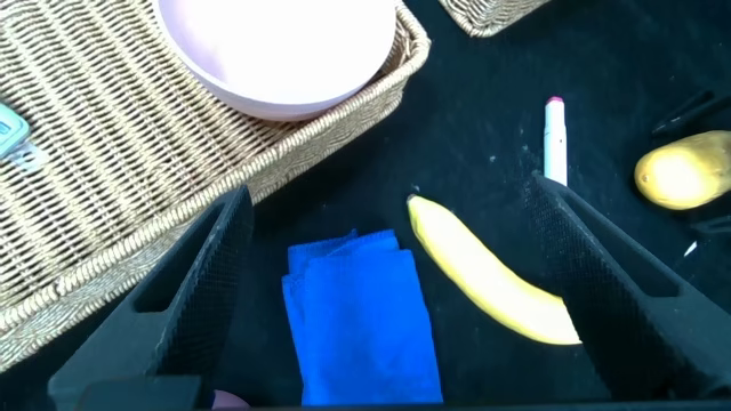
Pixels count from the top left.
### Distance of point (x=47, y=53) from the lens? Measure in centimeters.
26.8 cm

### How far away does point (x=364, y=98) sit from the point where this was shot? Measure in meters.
0.239 m

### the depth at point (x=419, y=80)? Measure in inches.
13.0 in

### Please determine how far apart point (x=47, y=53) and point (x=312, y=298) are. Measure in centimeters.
26.5 cm

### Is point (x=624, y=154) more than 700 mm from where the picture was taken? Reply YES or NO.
NO

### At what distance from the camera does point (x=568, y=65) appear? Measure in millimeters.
366 mm

